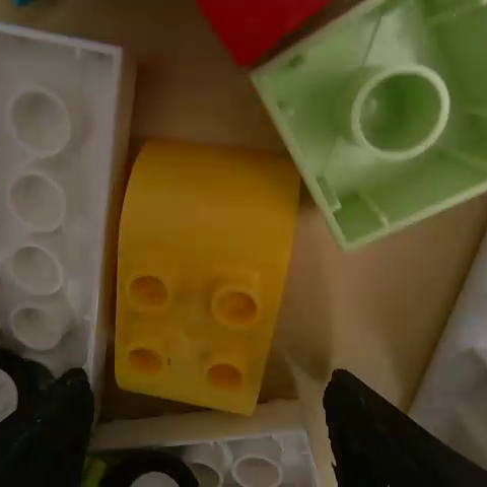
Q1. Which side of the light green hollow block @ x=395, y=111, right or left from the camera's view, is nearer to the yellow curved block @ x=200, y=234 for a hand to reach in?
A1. left

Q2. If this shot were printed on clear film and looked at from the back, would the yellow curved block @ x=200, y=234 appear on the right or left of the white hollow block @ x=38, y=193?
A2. left

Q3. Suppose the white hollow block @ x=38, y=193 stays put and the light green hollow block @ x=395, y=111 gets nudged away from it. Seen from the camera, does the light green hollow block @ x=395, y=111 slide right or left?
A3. right

